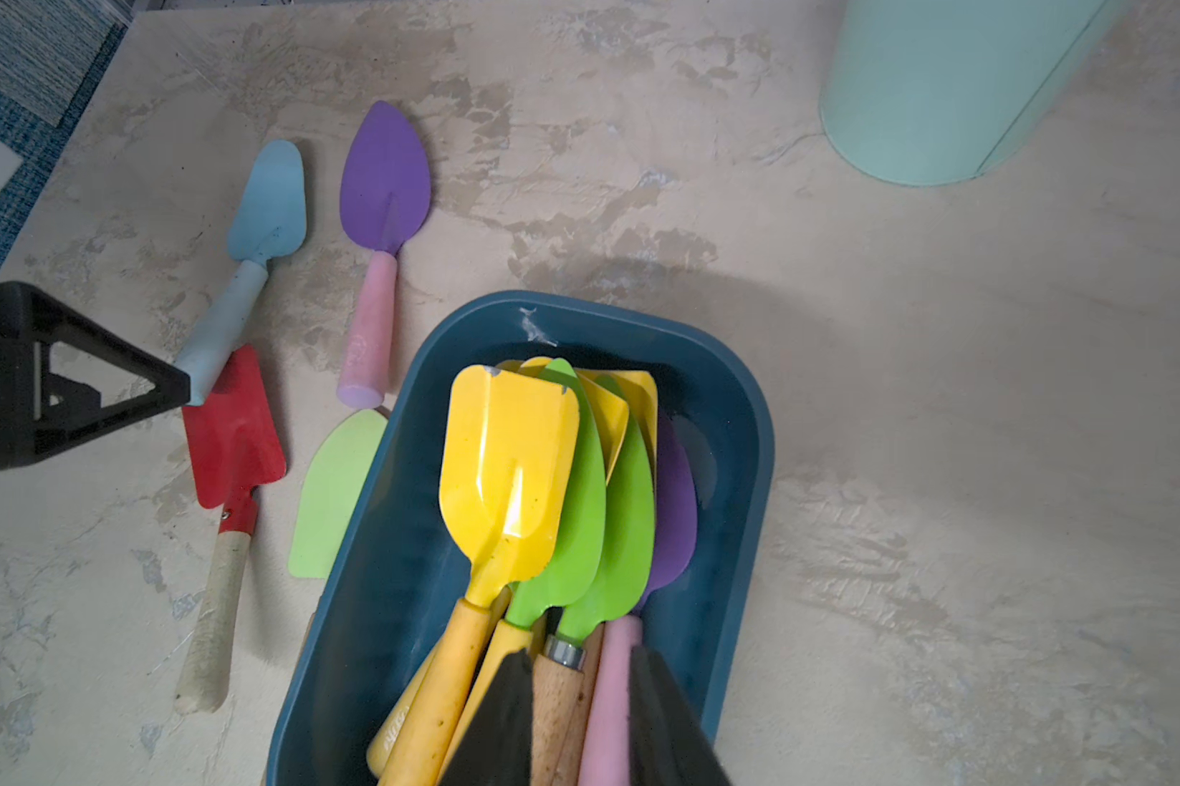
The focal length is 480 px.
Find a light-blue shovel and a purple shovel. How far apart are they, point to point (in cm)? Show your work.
Light-blue shovel: at (267, 231), depth ≈ 36.1 cm
Purple shovel: at (387, 177), depth ≈ 34.9 cm
Offset in the image plane ≈ 9.9 cm
Depth offset = 36.1 − 34.9 = 1.2 cm
Straight-line distance = √(offset in the image plane² + depth offset²) = √(9.9² + 1.2²) = 10.0 cm
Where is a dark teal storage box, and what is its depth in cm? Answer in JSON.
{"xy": [401, 571], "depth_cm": 24.7}
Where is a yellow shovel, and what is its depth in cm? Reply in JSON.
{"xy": [511, 416], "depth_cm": 21.8}
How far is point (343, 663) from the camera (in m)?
0.220
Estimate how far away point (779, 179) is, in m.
0.284
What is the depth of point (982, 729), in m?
0.200
